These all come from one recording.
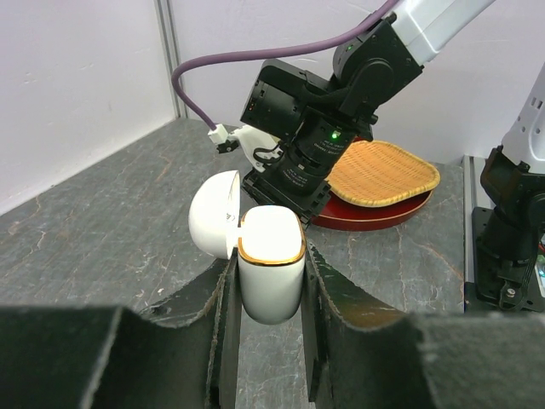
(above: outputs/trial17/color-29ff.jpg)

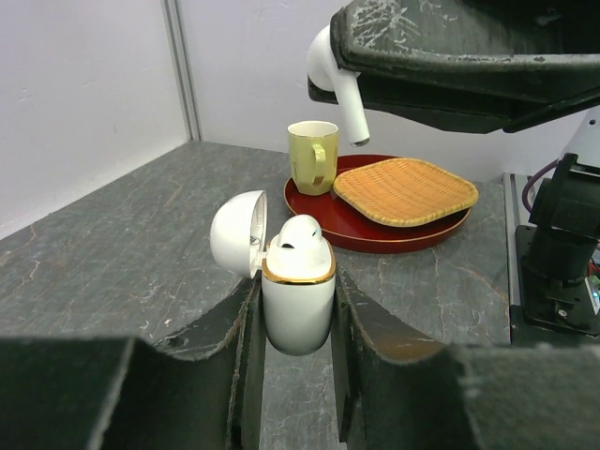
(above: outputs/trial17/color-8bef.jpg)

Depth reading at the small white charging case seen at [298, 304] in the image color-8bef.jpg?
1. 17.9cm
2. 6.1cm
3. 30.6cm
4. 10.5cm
4
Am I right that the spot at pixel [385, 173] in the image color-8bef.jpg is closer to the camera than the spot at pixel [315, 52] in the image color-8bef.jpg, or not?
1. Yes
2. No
2
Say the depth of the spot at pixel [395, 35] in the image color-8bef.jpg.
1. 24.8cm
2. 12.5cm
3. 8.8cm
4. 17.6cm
3
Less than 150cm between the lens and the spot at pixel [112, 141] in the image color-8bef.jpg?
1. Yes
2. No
1
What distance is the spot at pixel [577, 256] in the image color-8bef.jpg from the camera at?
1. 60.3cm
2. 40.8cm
2
